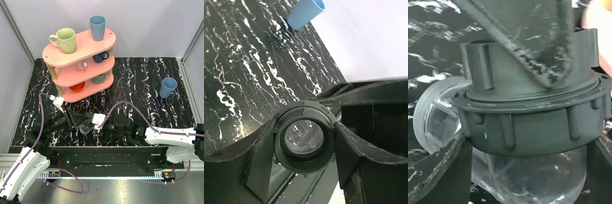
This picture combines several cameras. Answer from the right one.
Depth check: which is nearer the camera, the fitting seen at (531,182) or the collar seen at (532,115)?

collar

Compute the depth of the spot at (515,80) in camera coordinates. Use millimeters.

110

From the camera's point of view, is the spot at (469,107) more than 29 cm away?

no

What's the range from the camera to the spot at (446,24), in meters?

0.387

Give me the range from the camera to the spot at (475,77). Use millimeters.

118

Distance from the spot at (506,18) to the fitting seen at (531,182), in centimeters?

6.8

